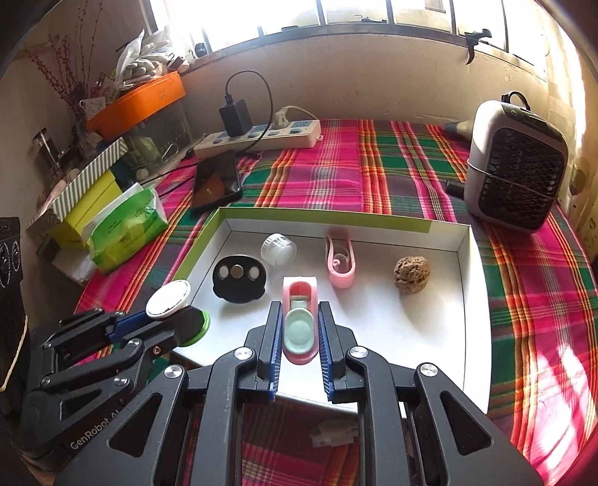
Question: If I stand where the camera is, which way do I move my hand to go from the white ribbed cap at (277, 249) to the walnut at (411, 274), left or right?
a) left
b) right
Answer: b)

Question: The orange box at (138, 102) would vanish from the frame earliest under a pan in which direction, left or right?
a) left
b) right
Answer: b)

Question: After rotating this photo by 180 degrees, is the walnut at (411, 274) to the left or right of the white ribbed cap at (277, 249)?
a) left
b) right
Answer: a)

